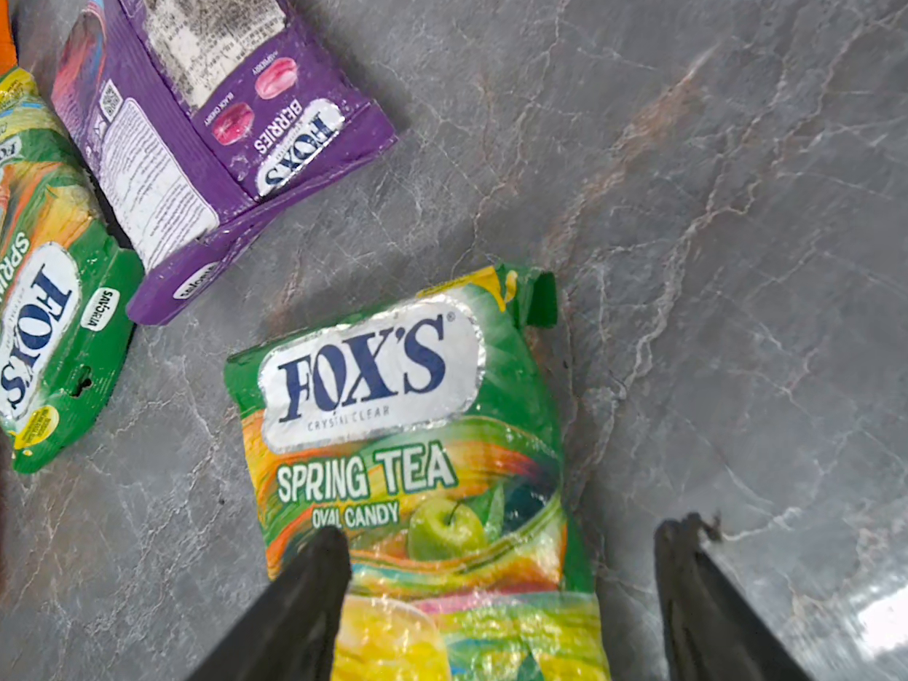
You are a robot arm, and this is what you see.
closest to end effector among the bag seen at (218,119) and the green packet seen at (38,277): The bag.
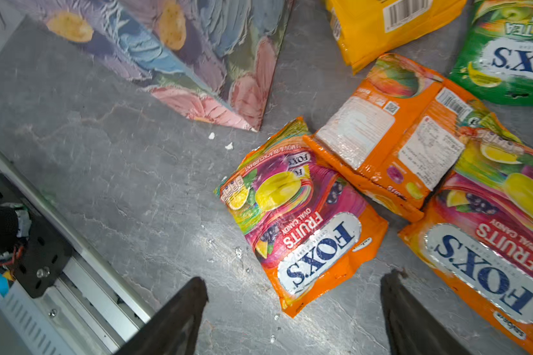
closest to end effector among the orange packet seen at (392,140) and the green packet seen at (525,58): The orange packet.
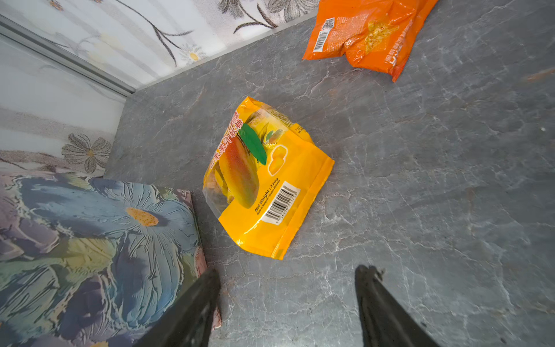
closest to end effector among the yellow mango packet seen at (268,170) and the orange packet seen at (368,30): The yellow mango packet.
